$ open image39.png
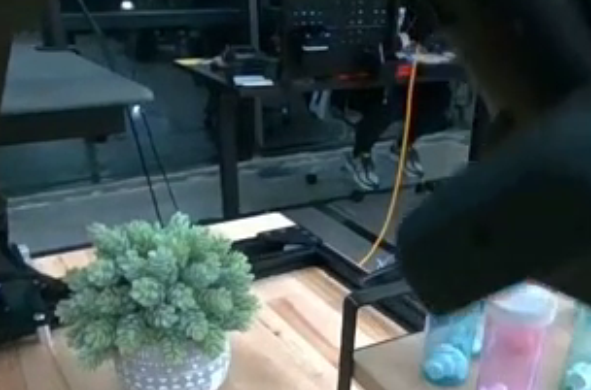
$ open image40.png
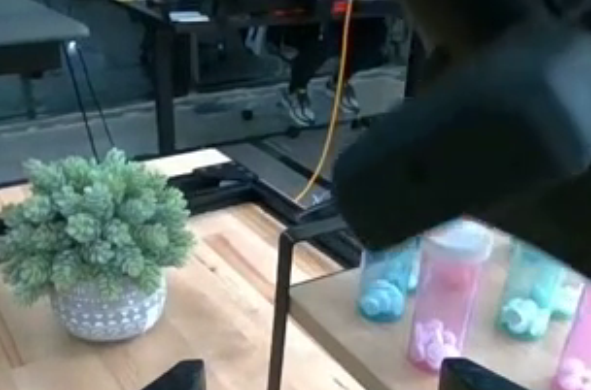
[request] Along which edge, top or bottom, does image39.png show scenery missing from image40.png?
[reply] Top
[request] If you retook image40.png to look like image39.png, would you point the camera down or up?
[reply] Up
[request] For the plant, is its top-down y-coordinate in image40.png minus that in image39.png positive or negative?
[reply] Negative
